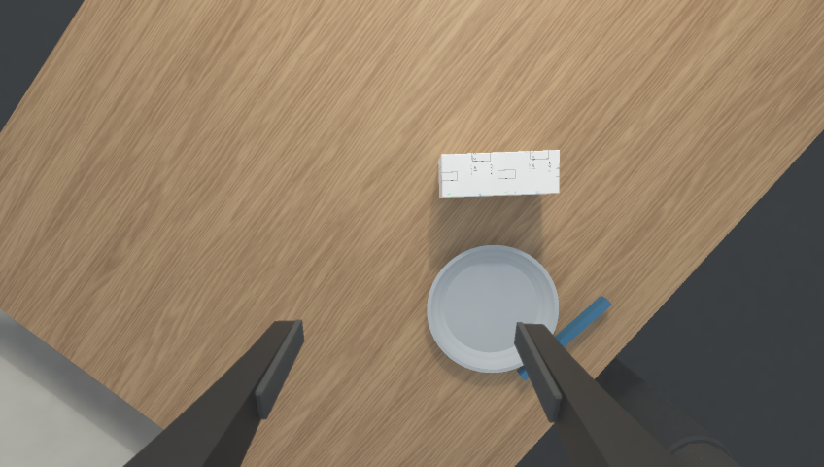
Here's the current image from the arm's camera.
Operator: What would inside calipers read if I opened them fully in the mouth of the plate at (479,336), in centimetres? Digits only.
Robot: 15
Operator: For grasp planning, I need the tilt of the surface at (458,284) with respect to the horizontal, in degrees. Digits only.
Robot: 0
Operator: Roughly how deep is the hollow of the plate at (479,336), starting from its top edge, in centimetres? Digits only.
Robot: 1
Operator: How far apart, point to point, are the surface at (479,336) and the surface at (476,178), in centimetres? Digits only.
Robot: 20
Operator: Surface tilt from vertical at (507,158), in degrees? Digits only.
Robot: 89
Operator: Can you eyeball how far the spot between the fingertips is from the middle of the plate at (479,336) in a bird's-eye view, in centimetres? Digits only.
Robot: 13
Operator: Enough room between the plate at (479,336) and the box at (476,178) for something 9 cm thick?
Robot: No
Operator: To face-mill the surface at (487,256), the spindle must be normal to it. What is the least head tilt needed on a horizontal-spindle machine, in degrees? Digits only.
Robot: 59
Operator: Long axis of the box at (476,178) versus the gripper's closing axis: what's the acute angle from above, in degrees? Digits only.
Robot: 3
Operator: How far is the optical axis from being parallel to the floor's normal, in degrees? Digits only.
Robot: 6
